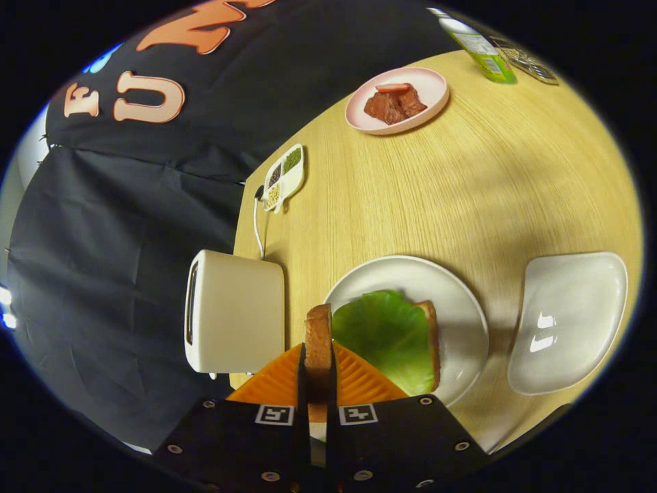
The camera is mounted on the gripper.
The round white plate at (462, 308) further away than the green leaf at (389, 337)?
=> no
The wooden table at (435, 192) further away than the white toaster at (233, 311)?
=> no
The surface at (219, 233) further away than the surface at (415, 141)?
=> yes
The surface at (280, 312) further away than the surface at (448, 117)?
=> yes
